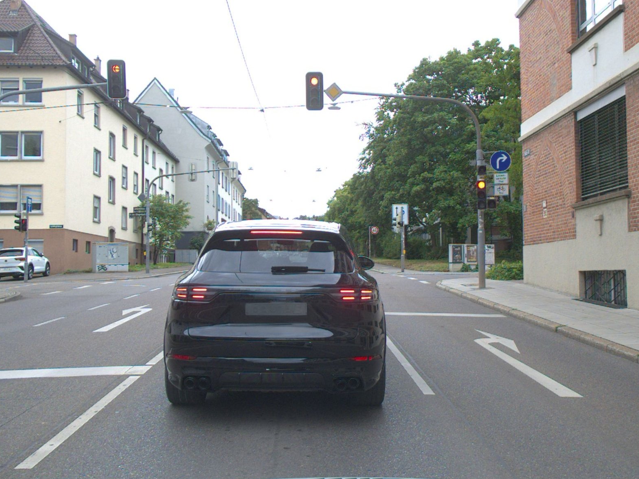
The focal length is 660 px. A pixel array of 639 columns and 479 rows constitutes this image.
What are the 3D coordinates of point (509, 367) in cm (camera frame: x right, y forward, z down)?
(230, 798, 148)

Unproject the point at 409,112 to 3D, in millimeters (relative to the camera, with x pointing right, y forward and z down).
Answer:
(5919, 43056, -7943)

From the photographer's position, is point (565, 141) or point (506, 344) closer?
point (506, 344)

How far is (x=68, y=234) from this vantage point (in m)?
37.2

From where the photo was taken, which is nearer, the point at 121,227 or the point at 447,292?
the point at 447,292

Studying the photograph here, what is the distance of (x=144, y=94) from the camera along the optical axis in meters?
68.7

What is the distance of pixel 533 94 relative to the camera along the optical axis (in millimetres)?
19088

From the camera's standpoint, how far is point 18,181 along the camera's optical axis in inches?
1455

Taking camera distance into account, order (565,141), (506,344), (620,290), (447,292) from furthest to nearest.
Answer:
(447,292)
(565,141)
(620,290)
(506,344)

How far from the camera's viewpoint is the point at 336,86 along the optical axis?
1937 centimetres

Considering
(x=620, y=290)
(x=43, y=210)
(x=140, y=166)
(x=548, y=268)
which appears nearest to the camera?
(x=620, y=290)

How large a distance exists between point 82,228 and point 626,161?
33.0m

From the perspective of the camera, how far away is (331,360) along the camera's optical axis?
5323 mm

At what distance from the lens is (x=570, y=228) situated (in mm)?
16553

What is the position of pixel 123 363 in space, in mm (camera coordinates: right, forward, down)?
(-2396, 8083, 1443)

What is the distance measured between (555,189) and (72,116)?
2955cm

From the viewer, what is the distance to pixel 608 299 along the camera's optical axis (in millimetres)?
14840

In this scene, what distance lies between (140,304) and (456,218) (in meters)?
28.1

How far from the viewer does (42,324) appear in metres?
12.6

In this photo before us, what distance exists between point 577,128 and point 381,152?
35.7 m

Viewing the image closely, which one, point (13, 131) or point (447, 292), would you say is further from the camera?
point (13, 131)

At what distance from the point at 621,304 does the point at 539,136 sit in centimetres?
624

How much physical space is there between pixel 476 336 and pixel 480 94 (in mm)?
36133
